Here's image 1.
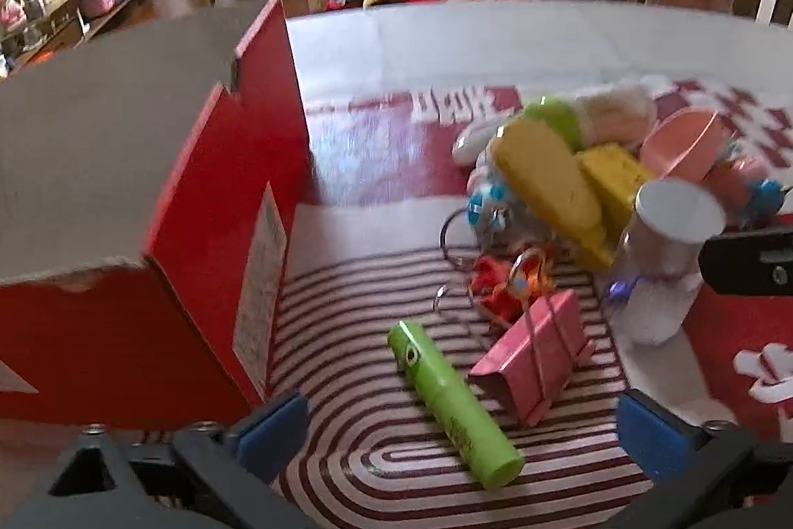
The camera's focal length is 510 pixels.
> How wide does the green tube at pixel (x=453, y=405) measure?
1.7 cm
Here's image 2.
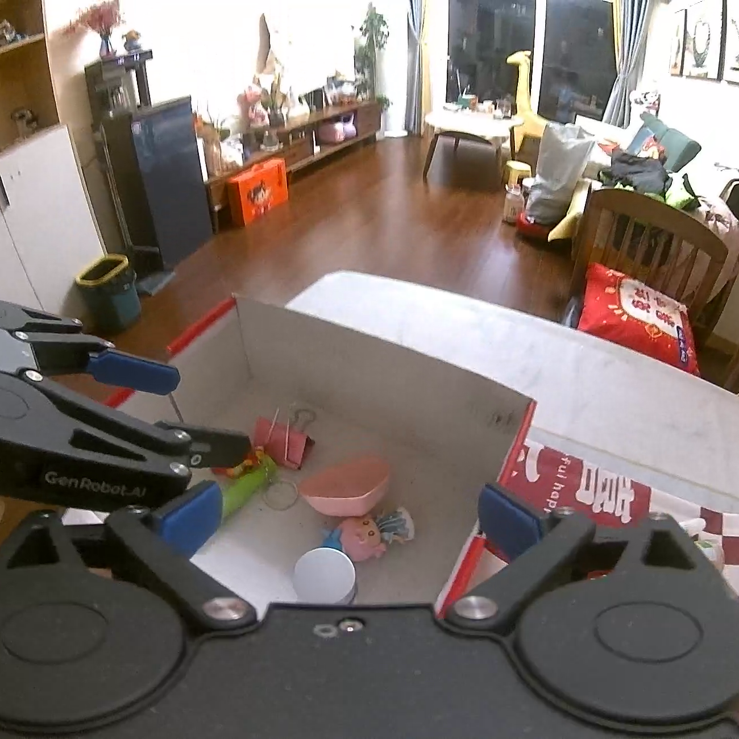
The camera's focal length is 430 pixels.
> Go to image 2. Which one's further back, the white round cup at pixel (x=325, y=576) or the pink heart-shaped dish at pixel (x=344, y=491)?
I think the pink heart-shaped dish.
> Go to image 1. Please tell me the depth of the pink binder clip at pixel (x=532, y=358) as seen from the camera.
About 19.0 cm from the camera.
